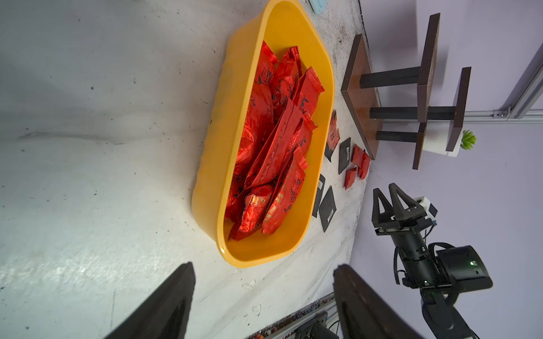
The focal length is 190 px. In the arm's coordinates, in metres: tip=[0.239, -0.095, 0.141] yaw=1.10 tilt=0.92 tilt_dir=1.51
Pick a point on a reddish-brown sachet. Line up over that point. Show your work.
Reddish-brown sachet: pixel (268, 59)
Where the gripper would land: (160, 212)
Gap right in the picture ~ 0.120 m
Gap up in the picture ~ 0.148 m
Picture right, in the arm's axes = (cos(yaw), sin(yaw)) = (cos(1.10), sin(1.10)) = (0.454, 0.891)
Picture up, in the arm's axes = (-sin(yaw), cos(yaw)) = (-0.891, 0.454)
Move = gap right * picture right + gap up * picture up = 0.120 * (0.454, 0.891) + 0.148 * (-0.891, 0.454) = (-0.077, 0.174) m
New position = tip + move = (0.239, -0.095) + (-0.077, 0.174) = (0.162, 0.079) m
Length of the move = sqrt((-0.077)**2 + 0.174**2) = 0.190 m
Lined up before the move (within 0.02 m)? 0.190 >= 0.02, so no
